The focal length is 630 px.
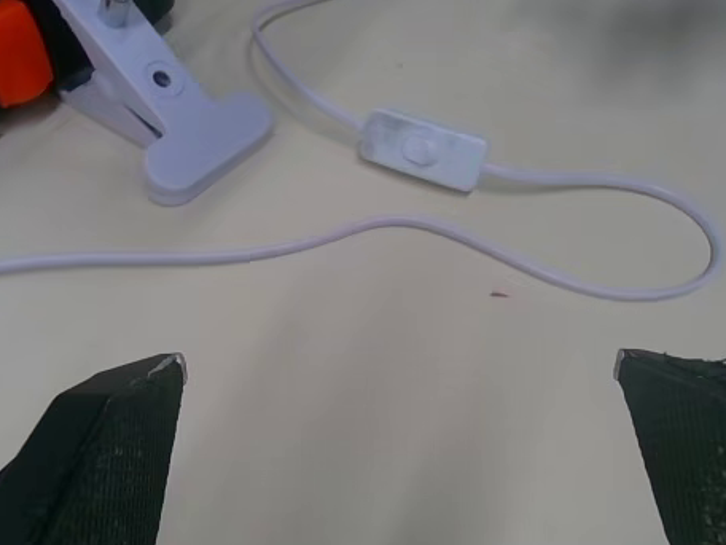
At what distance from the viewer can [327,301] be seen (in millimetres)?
242

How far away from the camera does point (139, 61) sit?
0.886 feet

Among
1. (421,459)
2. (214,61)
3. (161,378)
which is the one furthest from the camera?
(214,61)

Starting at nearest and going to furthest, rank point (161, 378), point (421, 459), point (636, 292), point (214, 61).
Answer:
point (161, 378)
point (421, 459)
point (636, 292)
point (214, 61)

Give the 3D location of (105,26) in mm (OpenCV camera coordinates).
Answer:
(-107, -102, 264)

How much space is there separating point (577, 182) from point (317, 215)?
124 millimetres

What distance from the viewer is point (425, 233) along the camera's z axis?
10.61 inches

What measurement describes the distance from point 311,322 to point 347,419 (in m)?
0.042

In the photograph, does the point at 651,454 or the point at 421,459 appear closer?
the point at 651,454

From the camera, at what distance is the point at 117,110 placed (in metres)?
0.285

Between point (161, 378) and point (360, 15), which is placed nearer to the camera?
point (161, 378)

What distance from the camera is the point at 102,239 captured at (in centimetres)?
25.3

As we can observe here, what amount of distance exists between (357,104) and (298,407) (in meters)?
0.171

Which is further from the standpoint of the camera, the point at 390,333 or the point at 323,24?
the point at 323,24

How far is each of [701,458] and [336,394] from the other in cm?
14.9

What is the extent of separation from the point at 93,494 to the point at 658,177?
30.5cm

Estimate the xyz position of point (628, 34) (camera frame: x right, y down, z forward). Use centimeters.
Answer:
(16.1, -14.5, 39.3)

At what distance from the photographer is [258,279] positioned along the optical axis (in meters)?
0.246

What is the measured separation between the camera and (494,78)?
34.7cm

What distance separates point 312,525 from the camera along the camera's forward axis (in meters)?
0.187

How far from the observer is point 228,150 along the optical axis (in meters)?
0.278

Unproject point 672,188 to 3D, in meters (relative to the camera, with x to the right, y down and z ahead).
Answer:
(0.147, -0.040, 0.303)

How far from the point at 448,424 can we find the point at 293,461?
0.178ft
